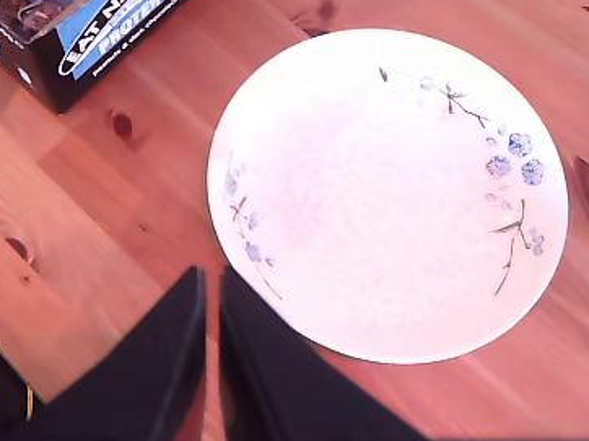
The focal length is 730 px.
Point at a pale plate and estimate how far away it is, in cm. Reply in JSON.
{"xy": [368, 204], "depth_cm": 42.9}
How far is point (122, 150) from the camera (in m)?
0.46
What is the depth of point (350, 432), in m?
0.08
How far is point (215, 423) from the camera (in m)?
0.39
